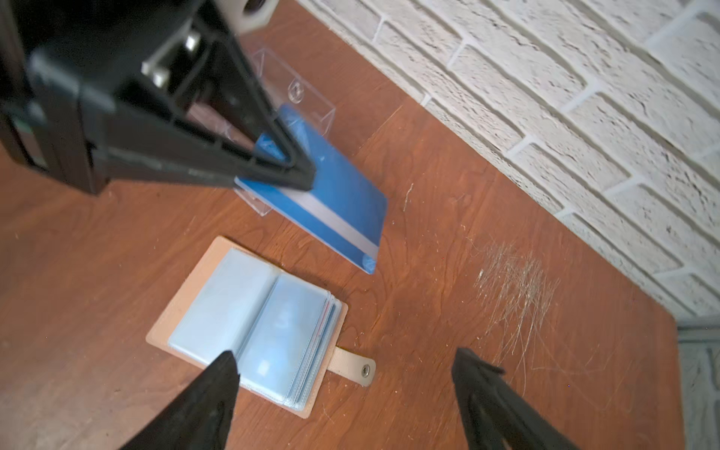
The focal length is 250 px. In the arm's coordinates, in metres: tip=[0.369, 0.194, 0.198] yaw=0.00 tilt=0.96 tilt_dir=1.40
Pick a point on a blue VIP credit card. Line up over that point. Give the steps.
Blue VIP credit card: at (341, 211)
Spot straight below the gripper: (306, 362)
Gap right in the image: about -0.001 m
Gap up in the image: about 0.071 m
Image right, in the arm's axes = (cos(yaw), sin(yaw)) = (cos(0.00), sin(0.00)) = (1.000, 0.000)
Image up, in the arm's axes = (-sin(yaw), cos(yaw)) = (0.000, 1.000)
Move = gap right * image right + gap up * image up = -0.001 * (1.000, 0.000) + 0.071 * (0.000, 1.000) = (-0.001, 0.071) m
Goal = tip + move = (0.369, 0.194) + (-0.001, 0.071) = (0.368, 0.265) m
Distance to move = sqrt((-0.001)^2 + 0.071^2) = 0.071 m
Already lined up (within 0.02 m)? 0.071 >= 0.02, so no
